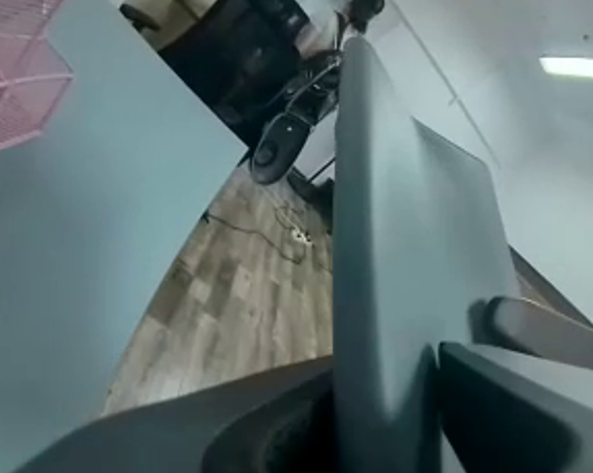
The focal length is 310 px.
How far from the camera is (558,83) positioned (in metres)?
2.44

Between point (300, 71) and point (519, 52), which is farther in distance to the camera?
point (519, 52)

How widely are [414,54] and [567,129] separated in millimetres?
2227

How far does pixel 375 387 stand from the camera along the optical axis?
0.08m

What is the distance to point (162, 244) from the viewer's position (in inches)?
14.50

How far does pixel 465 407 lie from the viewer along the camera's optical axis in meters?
0.08

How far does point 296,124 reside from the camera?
1.66 metres

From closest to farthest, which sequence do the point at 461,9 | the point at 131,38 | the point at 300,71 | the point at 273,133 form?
the point at 131,38 < the point at 300,71 < the point at 273,133 < the point at 461,9

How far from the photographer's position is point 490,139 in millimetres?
3300

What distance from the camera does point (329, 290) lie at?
2.37 m

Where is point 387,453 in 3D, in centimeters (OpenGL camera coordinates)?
(2.1, -6.1, -7.8)

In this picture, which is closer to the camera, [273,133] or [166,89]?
[166,89]

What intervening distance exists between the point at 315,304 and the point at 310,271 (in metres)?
0.34

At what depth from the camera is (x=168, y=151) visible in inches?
19.77

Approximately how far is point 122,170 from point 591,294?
3.33m

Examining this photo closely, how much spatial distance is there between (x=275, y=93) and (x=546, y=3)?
301.2 cm

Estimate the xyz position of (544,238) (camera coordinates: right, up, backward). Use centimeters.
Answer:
(263.3, -11.0, -268.3)

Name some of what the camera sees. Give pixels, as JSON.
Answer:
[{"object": "notebook", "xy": [393, 273]}]
